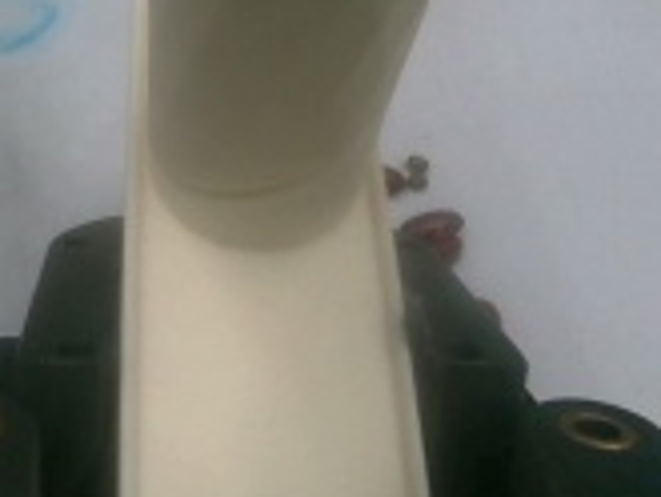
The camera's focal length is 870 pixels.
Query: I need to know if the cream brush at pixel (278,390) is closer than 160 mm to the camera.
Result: yes
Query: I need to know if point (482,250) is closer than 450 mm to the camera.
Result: yes
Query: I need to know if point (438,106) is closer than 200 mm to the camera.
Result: no
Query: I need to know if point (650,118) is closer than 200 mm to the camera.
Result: no
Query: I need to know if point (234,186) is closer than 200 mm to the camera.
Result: yes
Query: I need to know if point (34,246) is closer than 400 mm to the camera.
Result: yes
